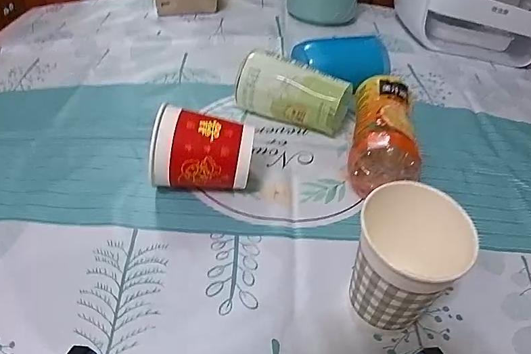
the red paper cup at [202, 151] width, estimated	7.7 cm
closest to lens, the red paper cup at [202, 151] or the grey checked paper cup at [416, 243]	The grey checked paper cup
